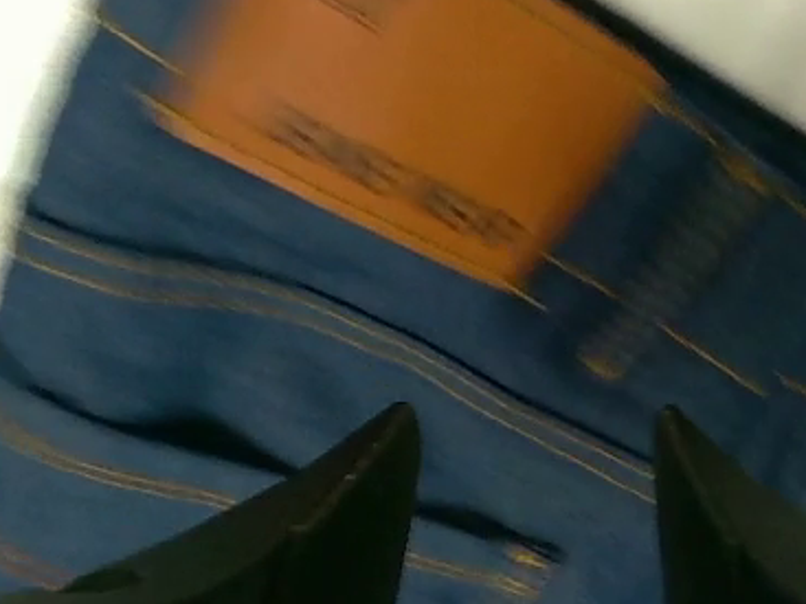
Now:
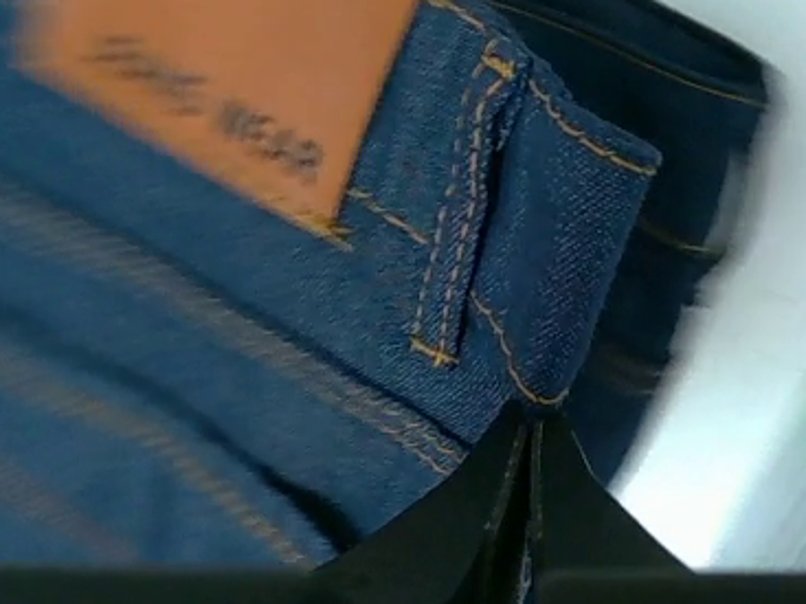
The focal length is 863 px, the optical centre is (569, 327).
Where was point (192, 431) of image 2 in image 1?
hidden
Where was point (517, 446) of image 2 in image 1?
on the gripper
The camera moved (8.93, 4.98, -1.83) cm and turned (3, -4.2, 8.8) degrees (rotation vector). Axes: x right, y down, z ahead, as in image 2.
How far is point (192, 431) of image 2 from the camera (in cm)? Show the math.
Same point in image 1: hidden, so can't triangulate
Depth by eye ≈ 25.7 cm
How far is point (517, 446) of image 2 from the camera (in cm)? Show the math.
Same point in image 1: it moves with the camera, so can't triangulate
Depth by eye ≈ 12.1 cm
